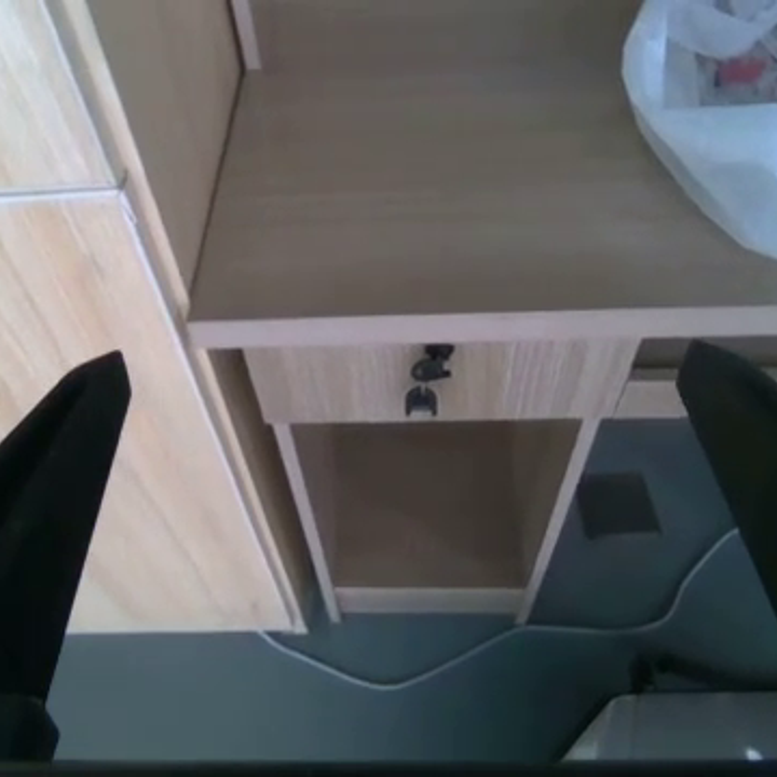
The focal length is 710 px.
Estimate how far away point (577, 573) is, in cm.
108.2
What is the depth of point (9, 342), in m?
0.503
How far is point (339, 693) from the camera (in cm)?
100.4
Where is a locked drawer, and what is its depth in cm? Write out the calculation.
Pixel: (443, 380)
Edge pixels: (256, 385), (625, 379)
Span in pixels = √((625 - 256)² + (385 - 379)²) = 369 px
True span ≈ 28.3 cm
Distance = focal length × true span / span in pixels = 710 × 28.3 / 369 = 54.5 cm
